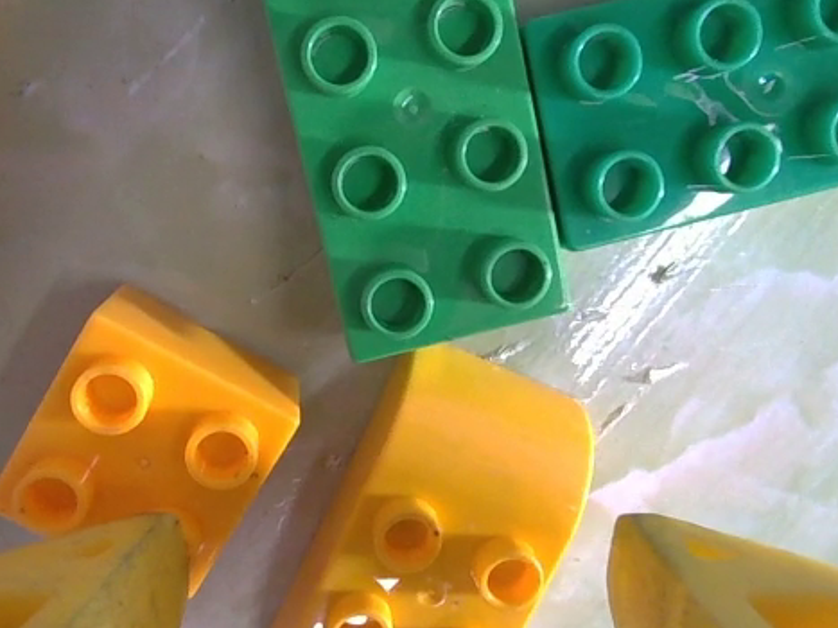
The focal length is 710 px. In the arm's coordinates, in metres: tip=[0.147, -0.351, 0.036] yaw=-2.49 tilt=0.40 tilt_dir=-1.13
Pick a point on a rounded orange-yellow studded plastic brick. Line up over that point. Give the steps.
Rounded orange-yellow studded plastic brick: at (433, 542)
Where the gripper would land: (392, 486)
Error right in the image ≈ 0.006 m
Error up in the image ≈ -0.007 m
Image right, in the arm's axes = (cos(yaw), sin(yaw)) = (cos(-2.49), sin(-2.49)) = (-0.795, -0.606)
Image up, in the arm's axes = (-sin(yaw), cos(yaw)) = (0.606, -0.795)
Move = error right × image right + error up × image up = 0.006 × (-0.795, -0.606) + (-0.007) × (0.606, -0.795) = (-0.009, 0.002) m
Goal = tip + move = (0.147, -0.351) + (-0.009, 0.002) = (0.138, -0.349) m
Distance to move = √((-0.009)² + 0.002²) = 0.009 m
Lined up to begin with (within 0.02 m)? 0.009 < 0.02, so yes
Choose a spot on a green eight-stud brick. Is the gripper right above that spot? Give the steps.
Green eight-stud brick: at (406, 104)
Where the gripper would land: (392, 486)
Error right in the image ≈ 0.001 m
Error up in the image ≈ 0.053 m
Image right, in the arm's axes = (cos(yaw), sin(yaw)) = (cos(-2.49), sin(-2.49)) = (-0.795, -0.606)
Image up, in the arm's axes = (-sin(yaw), cos(yaw)) = (0.606, -0.795)
Move = error right × image right + error up × image up = 0.001 × (-0.795, -0.606) + 0.053 × (0.606, -0.795) = (0.031, -0.043) m
Goal = tip + move = (0.147, -0.351) + (0.031, -0.043) = (0.178, -0.394) m
Distance to move = √(0.031² + (-0.043)²) = 0.053 m
Lined up (within 0.02 m)? 0.053 ≥ 0.02, so no
